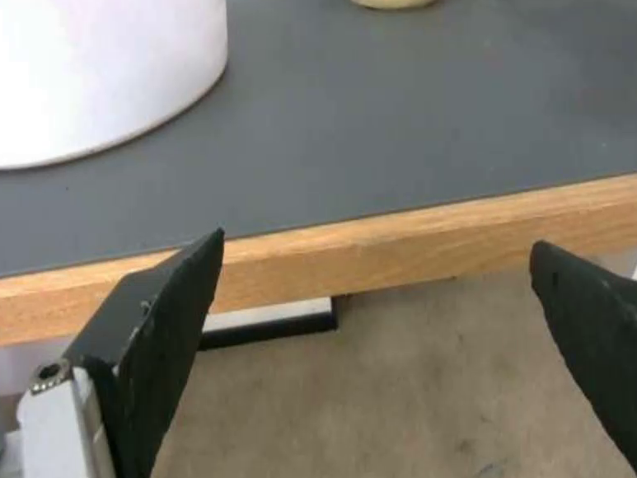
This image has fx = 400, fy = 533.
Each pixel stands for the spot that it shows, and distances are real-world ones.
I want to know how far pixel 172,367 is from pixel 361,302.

approx. 114.2 centimeters

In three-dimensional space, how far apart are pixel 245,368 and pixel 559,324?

approx. 107.5 centimeters

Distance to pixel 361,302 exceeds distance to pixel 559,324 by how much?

approx. 111.2 centimeters

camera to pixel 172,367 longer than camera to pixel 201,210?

no

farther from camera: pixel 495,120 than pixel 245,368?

no

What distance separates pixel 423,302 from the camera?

approx. 117.8 centimeters

